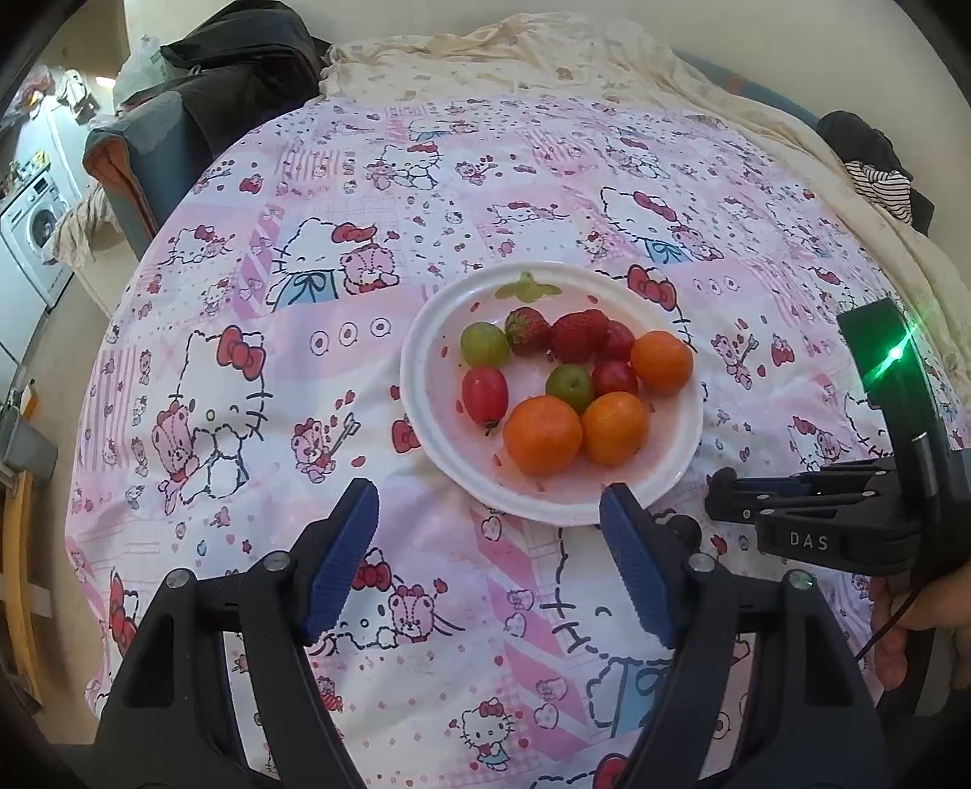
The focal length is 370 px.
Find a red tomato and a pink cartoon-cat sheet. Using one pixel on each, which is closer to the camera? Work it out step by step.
Red tomato: at (483, 385), depth: about 22.2 cm
Pink cartoon-cat sheet: at (487, 650), depth: about 15.3 cm
Compare the depths: 15.3 < 22.2
Closer to the camera: pink cartoon-cat sheet
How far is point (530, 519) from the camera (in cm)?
17.4
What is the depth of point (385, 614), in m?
0.155
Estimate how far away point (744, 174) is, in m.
0.479
